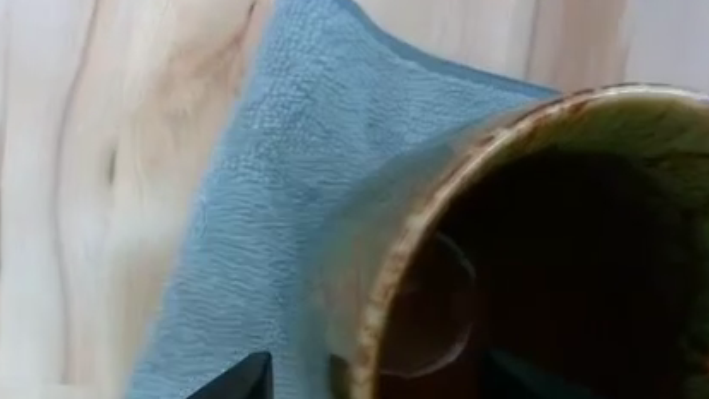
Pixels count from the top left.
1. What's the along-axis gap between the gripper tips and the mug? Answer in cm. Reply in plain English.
Projected onto the approach axis, the distance from the fingertips to the mug comes to 4.6cm.
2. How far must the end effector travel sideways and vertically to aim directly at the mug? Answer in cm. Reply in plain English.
The horizontal and vertical correction to target the mug is 6.2cm right and 1.5cm up.
